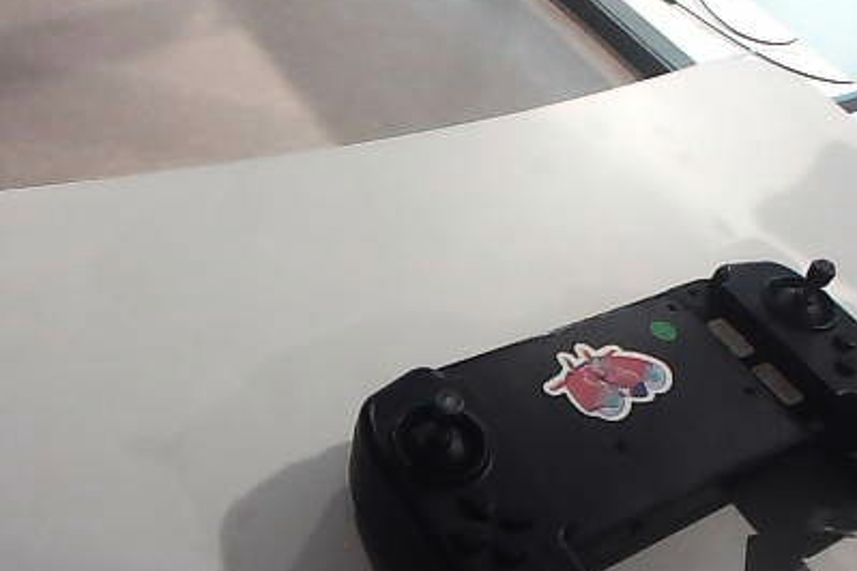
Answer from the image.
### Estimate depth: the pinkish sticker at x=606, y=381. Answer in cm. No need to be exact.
Estimated at 35 cm.

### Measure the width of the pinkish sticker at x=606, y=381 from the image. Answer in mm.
That'd be about 35 mm.

